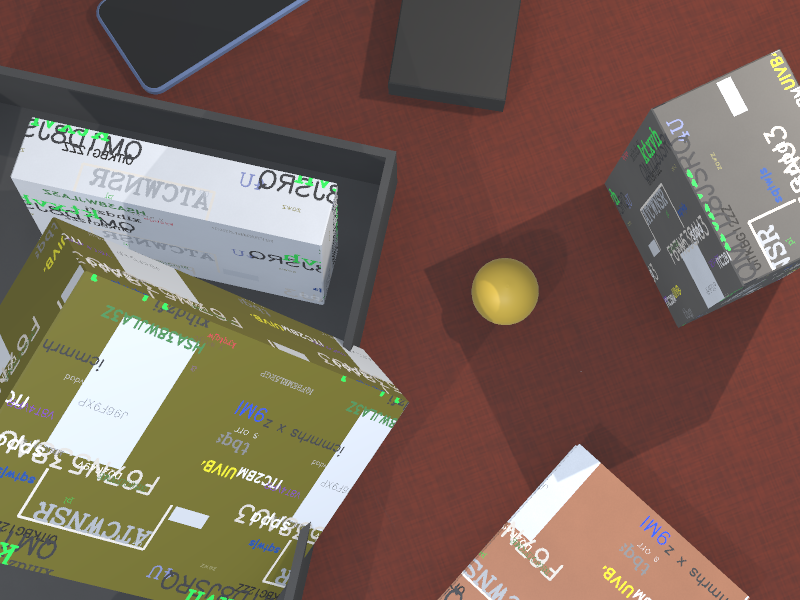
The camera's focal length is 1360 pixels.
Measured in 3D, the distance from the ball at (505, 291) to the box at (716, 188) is 15.9 cm.
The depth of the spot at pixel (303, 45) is 85.0 cm.
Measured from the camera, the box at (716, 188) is 66.9 cm away.
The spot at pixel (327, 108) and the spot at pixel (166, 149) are 13.7 cm apart.
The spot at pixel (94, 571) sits 68.1 cm from the camera.
